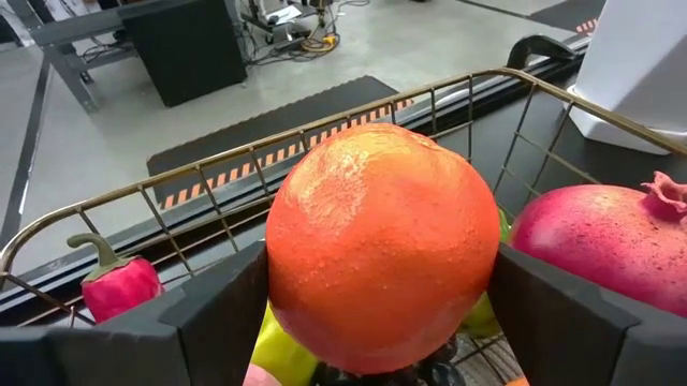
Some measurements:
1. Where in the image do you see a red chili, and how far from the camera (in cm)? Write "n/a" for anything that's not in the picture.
(115, 281), 15.4 cm
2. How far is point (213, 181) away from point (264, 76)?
Around 107.8 cm.
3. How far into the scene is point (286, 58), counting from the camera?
Close to 257.8 cm.
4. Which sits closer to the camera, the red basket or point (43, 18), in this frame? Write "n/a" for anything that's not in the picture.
n/a
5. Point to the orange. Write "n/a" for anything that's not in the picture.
(381, 241)
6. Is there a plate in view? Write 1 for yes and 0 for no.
0
